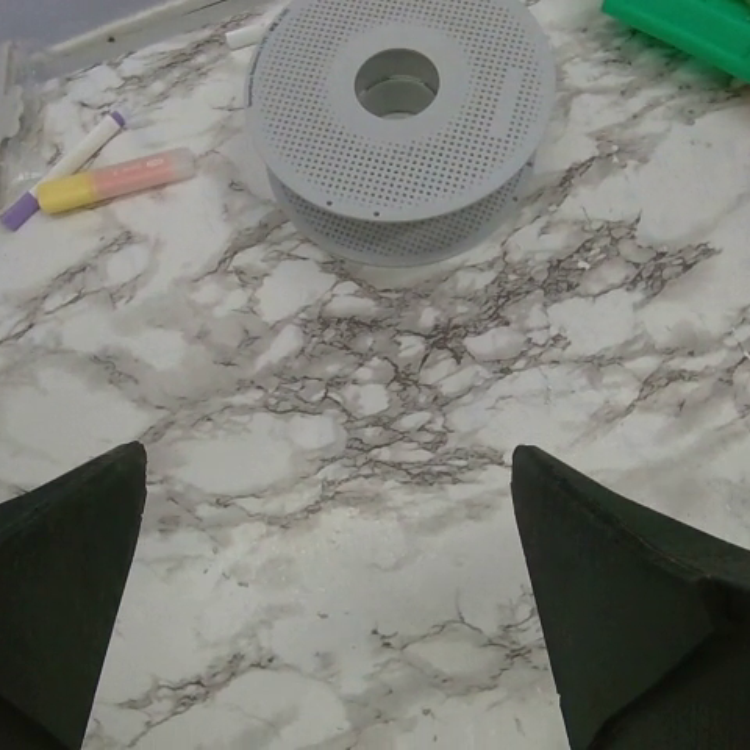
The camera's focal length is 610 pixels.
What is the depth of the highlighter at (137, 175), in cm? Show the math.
Real size: about 12.0 cm
Opposite edges: (38, 201), (194, 161)
Size in pixels = sqrt((194 - 38)^2 + (201 - 161)^2) = 161 px
Distance = focal length * real size / size in pixels = 610 * 12.0 / 161 = 45.5 cm
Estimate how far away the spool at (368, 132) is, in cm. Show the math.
Real size: about 18.2 cm
Opposite edges: (250, 132), (542, 132)
Size in pixels = 542 - 250 = 292 px
Distance = focal length * real size / size in pixels = 610 * 18.2 / 292 = 38.0 cm
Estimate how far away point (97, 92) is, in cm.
49.2
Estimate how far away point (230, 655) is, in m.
0.376
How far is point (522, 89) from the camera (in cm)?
38.0
